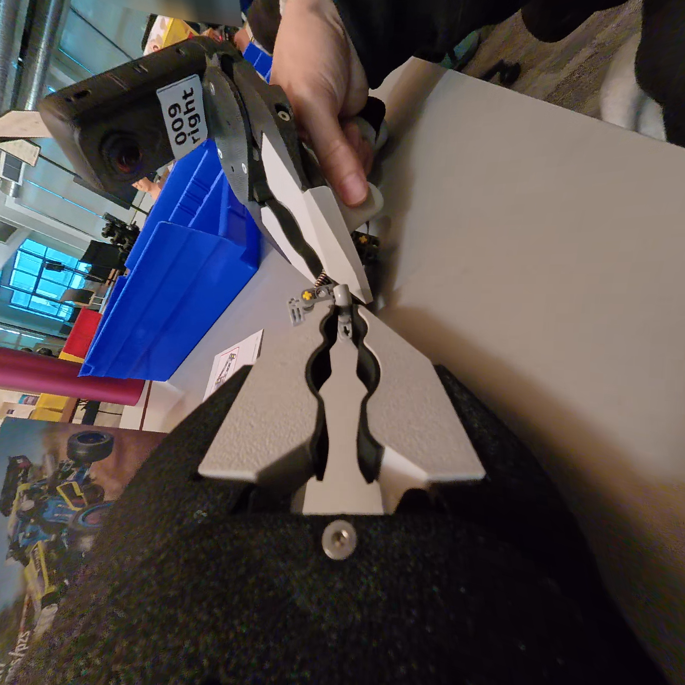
pixel x=669, y=179 camera distance ... 10 centimeters
pixel x=597, y=366 depth (from camera) ... 9 centimeters
pixel x=432, y=188 ↔ pixel x=168, y=450 distance ... 19 centimeters
